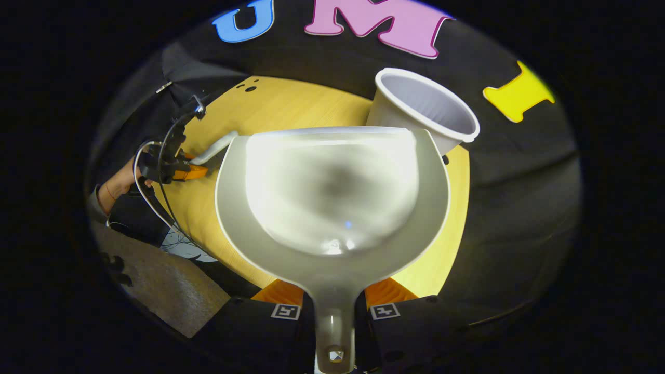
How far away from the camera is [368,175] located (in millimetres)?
159

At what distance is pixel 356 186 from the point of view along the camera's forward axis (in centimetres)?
15.9

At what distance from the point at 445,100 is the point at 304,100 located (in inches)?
18.90

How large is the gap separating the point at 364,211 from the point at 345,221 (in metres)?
0.02

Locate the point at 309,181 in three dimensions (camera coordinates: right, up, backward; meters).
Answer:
(-0.024, 0.011, -0.161)

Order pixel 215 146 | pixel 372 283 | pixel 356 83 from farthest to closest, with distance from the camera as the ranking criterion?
1. pixel 356 83
2. pixel 215 146
3. pixel 372 283

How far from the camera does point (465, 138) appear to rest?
0.692 feet

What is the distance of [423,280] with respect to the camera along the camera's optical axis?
1.103 feet

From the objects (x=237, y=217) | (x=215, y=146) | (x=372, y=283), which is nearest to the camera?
(x=372, y=283)

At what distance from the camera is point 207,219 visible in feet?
1.15

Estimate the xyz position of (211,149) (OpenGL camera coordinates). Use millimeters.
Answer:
(-272, 106, -286)

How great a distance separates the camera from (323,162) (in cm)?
16.2

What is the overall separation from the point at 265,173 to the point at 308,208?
6.0cm

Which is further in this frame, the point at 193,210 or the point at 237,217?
the point at 193,210

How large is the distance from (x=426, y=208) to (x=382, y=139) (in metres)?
0.09

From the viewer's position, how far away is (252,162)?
16.1 cm

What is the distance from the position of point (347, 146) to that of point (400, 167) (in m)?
0.06

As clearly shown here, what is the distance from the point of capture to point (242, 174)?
15.4 cm

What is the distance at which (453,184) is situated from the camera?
17.36 inches

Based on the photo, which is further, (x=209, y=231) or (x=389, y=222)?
(x=209, y=231)

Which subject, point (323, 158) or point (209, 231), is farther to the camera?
point (209, 231)

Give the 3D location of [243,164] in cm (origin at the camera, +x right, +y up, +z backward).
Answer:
(-9.6, 3.2, -15.7)

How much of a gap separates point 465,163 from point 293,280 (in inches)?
26.90
